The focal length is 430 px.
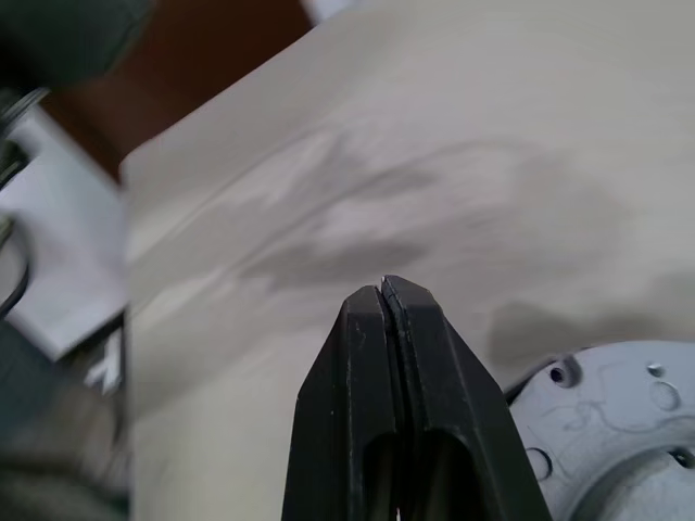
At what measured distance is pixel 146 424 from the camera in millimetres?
214

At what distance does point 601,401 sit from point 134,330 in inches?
10.10

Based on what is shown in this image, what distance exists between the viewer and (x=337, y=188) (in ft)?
0.908

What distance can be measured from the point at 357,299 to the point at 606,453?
2.83 inches

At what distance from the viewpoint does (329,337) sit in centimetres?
7.5

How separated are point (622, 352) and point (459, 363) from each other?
65 millimetres

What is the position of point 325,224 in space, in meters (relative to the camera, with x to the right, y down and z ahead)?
(-0.010, -0.022, 0.259)

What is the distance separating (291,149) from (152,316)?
0.530 feet

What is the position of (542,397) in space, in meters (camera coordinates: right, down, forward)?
(0.052, 0.035, 0.110)

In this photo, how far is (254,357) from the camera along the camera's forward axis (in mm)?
212

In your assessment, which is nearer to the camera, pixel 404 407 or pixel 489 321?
pixel 404 407

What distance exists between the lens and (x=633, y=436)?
0.099m

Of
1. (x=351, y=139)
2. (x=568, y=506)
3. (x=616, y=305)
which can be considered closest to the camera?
(x=568, y=506)

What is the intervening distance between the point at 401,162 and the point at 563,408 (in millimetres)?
188

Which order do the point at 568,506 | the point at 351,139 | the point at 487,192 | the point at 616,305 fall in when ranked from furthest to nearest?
the point at 351,139, the point at 487,192, the point at 616,305, the point at 568,506

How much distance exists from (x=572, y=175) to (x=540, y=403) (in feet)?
0.422

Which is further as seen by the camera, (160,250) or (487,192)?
(160,250)

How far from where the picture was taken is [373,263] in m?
0.220

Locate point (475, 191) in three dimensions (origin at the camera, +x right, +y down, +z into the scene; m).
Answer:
(0.068, -0.036, 0.220)

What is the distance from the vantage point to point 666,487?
0.095m

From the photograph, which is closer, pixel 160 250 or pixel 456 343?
pixel 456 343

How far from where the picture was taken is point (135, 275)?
318 mm

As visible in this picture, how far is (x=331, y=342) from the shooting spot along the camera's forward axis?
73mm
